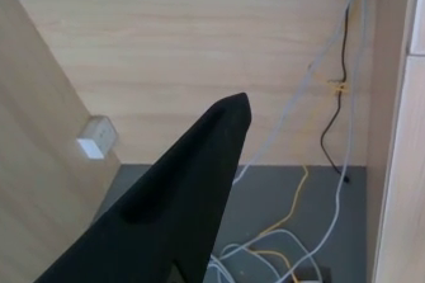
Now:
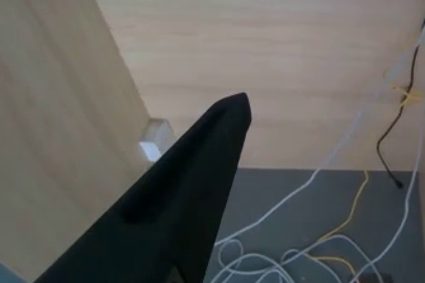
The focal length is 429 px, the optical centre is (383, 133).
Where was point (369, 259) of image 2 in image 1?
[308, 252]
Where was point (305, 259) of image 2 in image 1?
[244, 253]
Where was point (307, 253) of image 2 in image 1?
[247, 247]
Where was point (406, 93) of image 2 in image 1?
[342, 85]
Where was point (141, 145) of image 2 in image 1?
[79, 142]
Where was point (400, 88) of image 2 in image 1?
[334, 80]
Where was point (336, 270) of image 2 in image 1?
[274, 264]
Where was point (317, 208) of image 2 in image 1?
[261, 203]
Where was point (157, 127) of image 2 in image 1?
[97, 124]
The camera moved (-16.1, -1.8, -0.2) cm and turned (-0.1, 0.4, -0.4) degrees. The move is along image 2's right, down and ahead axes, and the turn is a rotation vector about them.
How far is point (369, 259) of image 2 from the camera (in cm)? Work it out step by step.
Same point in image 1: (308, 252)
Lens distortion: small
Without the rotation = (308, 252) rotated by (0.1, -0.4, 0.4) degrees = (304, 251)
Disparity in x = 304 − 369 = -65 px
Pixels from centre = 304 − 383 = -79 px
Depth = (focal length × move right − pixels from centre × move ahead) / disparity = (429 × (-16.1) − (-79) × (-0.2)) / (-65) = (-6906.9 − 15.8) / (-65) = -6922.7 / (-65) = 106.5 cm
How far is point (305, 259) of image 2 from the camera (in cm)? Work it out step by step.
Same point in image 1: (244, 253)
Lens distortion: small
Without the rotation = (244, 253) rotated by (0.1, -0.4, 0.4) degrees = (240, 251)
Disparity in x = 240 − 305 = -65 px
Pixels from centre = 240 − 383 = -143 px
Depth = (focal length × move right − pixels from centre × move ahead) / disparity = (429 × (-16.1) − (-143) × (-0.2)) / (-65) = (-6906.9 − 28.6) / (-65) = -6935.5 / (-65) = 106.7 cm
